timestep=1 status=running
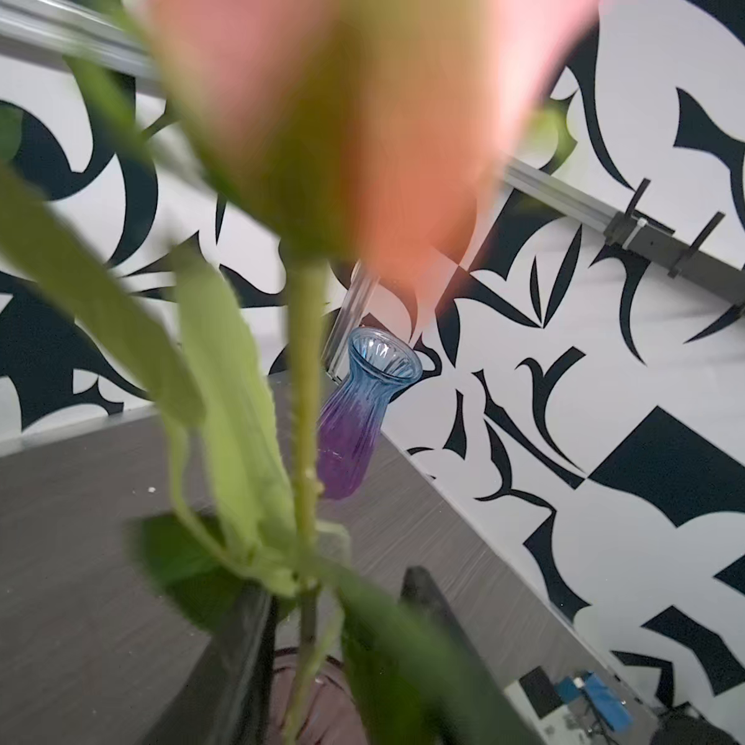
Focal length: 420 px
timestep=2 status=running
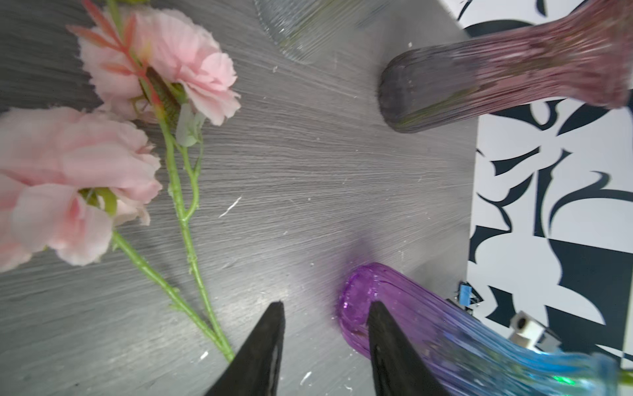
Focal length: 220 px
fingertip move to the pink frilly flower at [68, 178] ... Left: 4.4 in, then up: 1.9 in, then forward: 1.1 in
